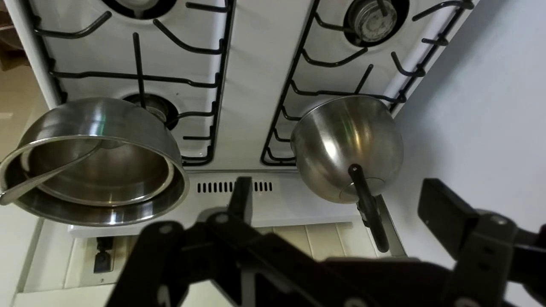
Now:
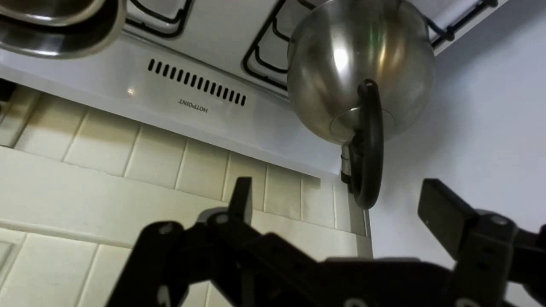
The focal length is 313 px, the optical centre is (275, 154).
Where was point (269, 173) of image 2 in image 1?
[309, 230]
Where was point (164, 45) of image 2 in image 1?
[202, 169]
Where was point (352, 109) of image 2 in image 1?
[351, 183]
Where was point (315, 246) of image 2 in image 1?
hidden
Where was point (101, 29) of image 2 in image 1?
[173, 190]
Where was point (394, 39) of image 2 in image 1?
[361, 125]
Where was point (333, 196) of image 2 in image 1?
[366, 230]
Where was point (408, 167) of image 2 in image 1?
[415, 189]
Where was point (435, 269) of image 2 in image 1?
on the gripper
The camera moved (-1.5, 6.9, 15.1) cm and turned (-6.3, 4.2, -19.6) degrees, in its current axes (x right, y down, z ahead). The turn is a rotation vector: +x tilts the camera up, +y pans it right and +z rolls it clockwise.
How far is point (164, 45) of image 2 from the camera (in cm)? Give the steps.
In image 1: (202, 169)
Lens distortion: small
With the camera's turn undone = (202, 169) rotated by (6.3, -4.2, 19.6) degrees = (182, 105)
Shift in y = 105 − 45 = 60 px
Pixels from centre = 105 − 154 = -49 px
Depth = (focal length × move down − pixels from centre × move ahead) / shift = (313 × 6.9 − (-49) × 15.1) / 60 = (2159.7 − (-739.9)) / 60 = 2899.6 / 60 = 48.3 cm
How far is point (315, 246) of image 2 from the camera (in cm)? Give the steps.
In image 1: hidden, so can't triangulate
Depth ≈ 59.0 cm
